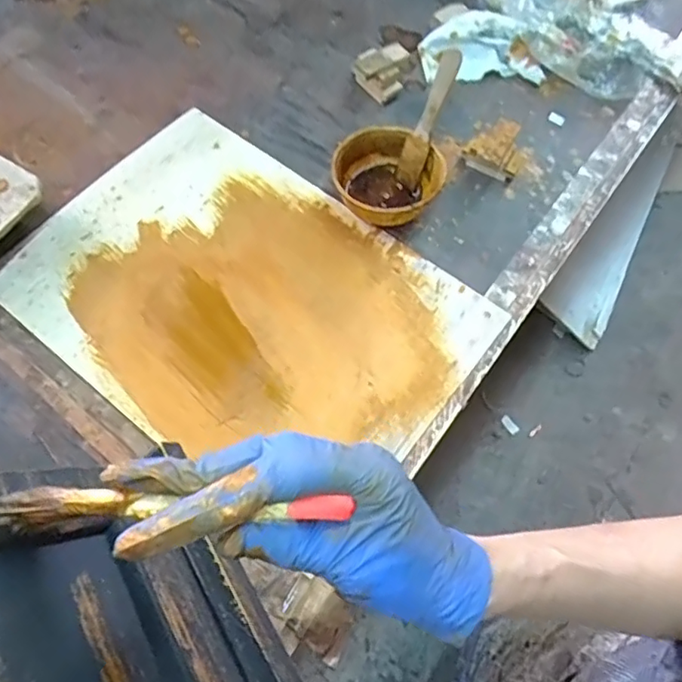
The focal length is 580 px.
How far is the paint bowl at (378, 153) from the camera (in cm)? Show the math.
Edge pixels: (330, 173), (447, 173)
Real size ≈ 12.6 cm
Apparent size = 447 - 330 = 117 px
Depth = focal length × real size / apparent size = 580 × 12.6 / 117 = 62.5 cm
